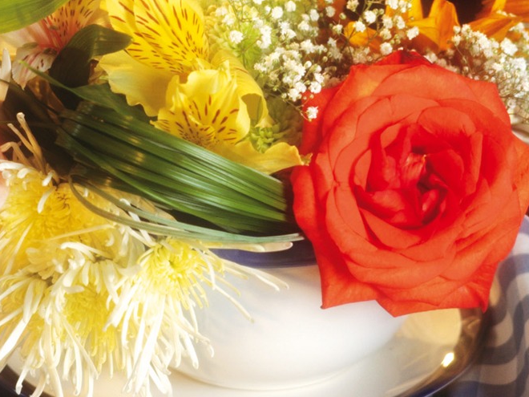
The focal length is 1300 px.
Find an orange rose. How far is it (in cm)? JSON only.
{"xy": [411, 187], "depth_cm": 37.1}
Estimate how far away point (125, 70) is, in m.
0.37
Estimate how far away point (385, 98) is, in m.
0.37
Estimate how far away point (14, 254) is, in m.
0.37
